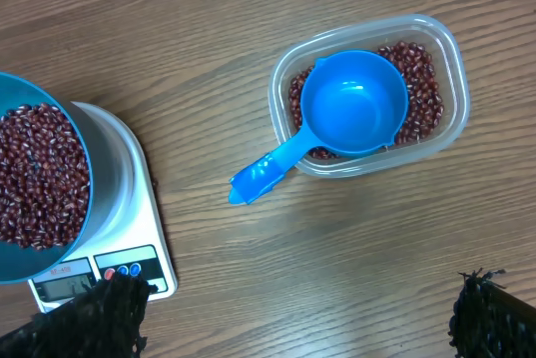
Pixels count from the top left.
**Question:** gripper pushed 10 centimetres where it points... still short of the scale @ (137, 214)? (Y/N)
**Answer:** Y

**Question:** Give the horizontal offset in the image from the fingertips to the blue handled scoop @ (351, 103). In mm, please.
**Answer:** 44 millimetres right to line up with the blue handled scoop @ (351, 103).

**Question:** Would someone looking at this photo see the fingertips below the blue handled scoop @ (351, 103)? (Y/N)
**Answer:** Y.

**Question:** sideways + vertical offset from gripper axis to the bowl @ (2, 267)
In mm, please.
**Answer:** Aligning the claw with the bowl @ (2, 267) in the tool frame takes 255 millimetres left and 111 millimetres down.

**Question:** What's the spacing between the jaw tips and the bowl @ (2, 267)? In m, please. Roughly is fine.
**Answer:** The gap is 0.31 metres.

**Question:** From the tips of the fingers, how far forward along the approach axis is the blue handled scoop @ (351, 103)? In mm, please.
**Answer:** 235 millimetres more.

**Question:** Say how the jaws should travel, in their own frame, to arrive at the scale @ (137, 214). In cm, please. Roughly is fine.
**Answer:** In the end effector's own frame, reaching the scale @ (137, 214) takes a move of 17 centimetres left, 10 centimetres down and 21 centimetres forward.

